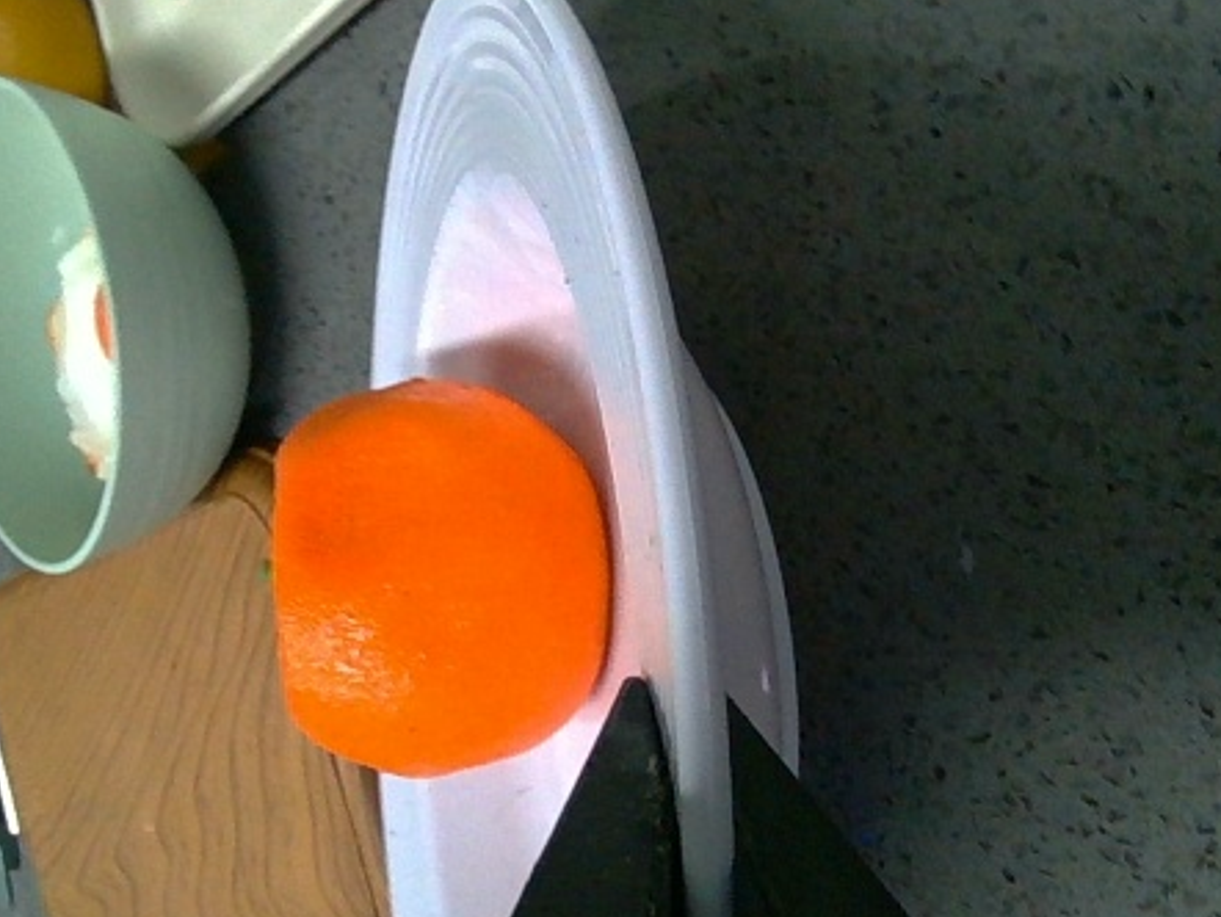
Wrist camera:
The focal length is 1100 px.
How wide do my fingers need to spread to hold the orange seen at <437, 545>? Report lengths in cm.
About 4.9 cm.
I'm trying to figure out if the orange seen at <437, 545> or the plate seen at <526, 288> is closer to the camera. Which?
The orange.
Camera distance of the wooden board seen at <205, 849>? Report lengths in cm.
About 37.8 cm.
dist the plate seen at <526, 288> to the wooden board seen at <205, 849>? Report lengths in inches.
About 11.0 in.
